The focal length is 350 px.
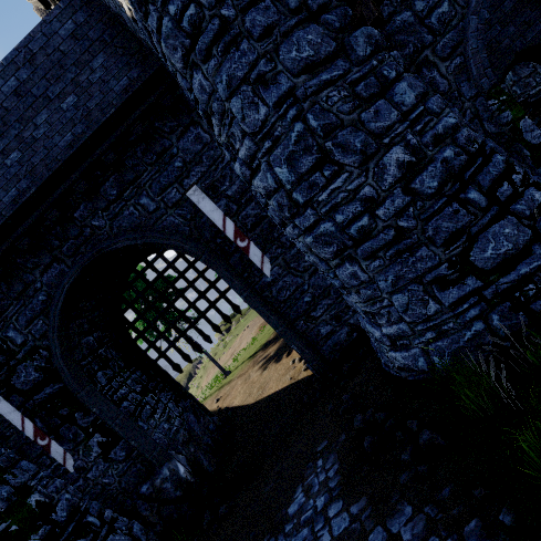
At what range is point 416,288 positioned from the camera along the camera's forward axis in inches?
223

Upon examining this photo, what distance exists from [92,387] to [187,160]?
21.5 ft

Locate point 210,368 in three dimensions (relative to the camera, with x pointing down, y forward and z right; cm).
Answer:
(1190, 4253, -712)

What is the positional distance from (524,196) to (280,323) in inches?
238

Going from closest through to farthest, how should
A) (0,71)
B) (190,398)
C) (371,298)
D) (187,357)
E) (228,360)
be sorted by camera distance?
(371,298) → (0,71) → (187,357) → (190,398) → (228,360)

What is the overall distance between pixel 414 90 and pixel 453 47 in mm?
1711

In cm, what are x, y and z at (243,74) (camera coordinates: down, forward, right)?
(-301, 552, -40)

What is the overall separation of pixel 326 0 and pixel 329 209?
3.24 m

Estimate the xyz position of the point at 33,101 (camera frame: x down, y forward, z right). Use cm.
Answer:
(-398, 852, -556)

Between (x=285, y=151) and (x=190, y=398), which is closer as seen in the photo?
(x=285, y=151)

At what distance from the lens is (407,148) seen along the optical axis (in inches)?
207

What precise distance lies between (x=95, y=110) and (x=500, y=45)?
9.08m

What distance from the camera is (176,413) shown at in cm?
1235

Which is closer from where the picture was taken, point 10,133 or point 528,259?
point 528,259

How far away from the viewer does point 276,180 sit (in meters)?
5.94

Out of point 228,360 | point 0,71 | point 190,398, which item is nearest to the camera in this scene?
point 0,71

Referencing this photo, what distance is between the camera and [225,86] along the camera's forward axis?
5.73 meters

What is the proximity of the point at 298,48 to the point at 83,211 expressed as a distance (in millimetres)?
6768

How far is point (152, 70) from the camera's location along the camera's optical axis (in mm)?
8578

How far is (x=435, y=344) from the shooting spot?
590cm

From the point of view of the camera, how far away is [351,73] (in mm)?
5429

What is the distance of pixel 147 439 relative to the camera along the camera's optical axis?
9.65 meters

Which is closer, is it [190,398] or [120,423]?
[120,423]
